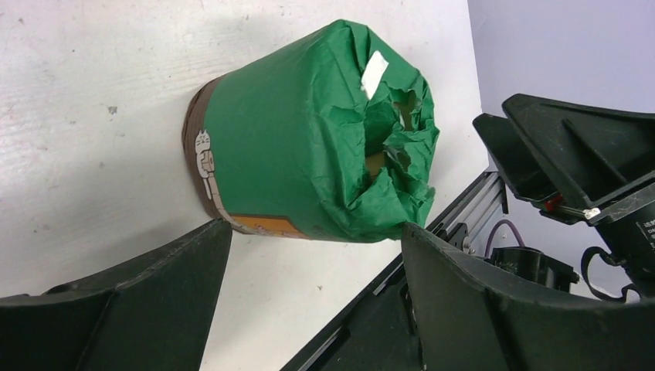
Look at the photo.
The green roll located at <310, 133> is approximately 9.8cm in width.
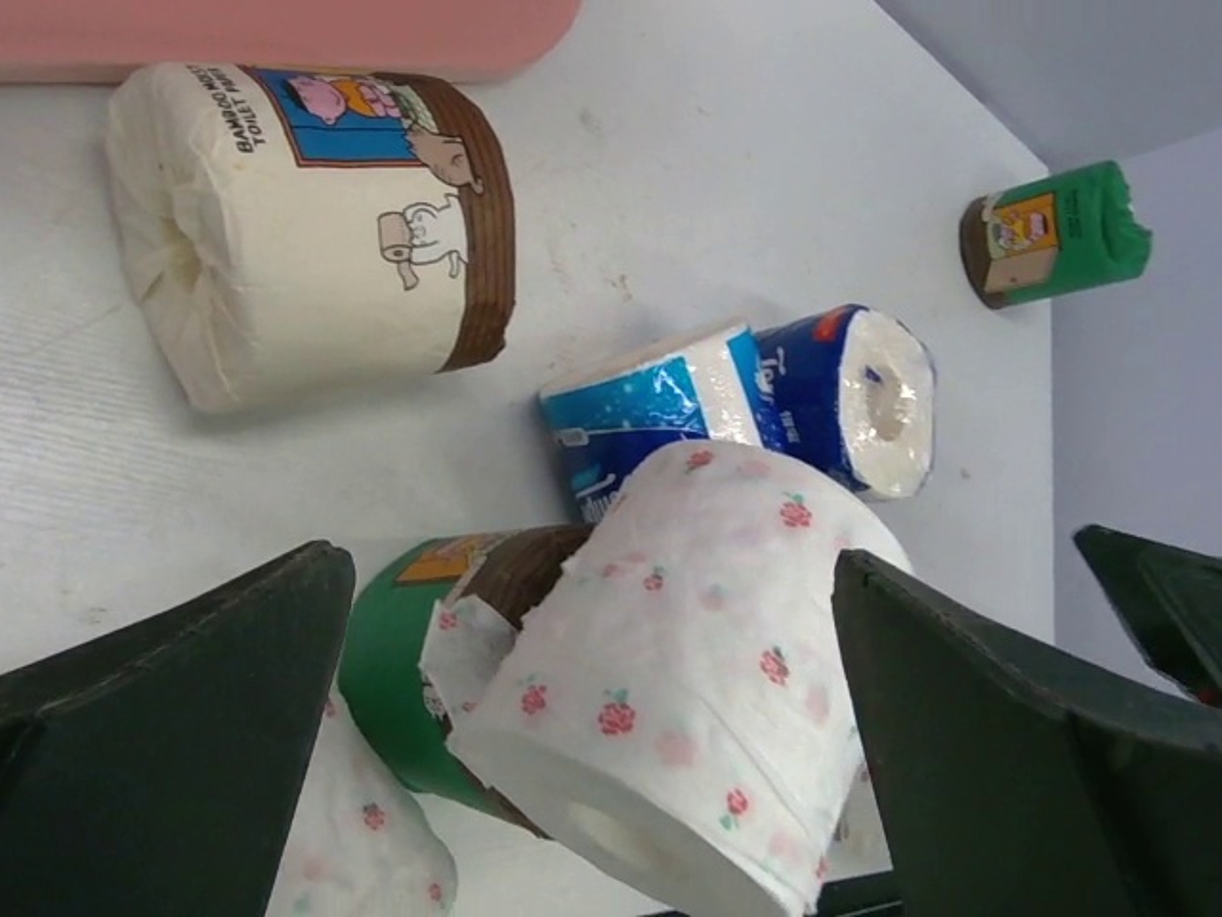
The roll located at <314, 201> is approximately 14.6cm in width.
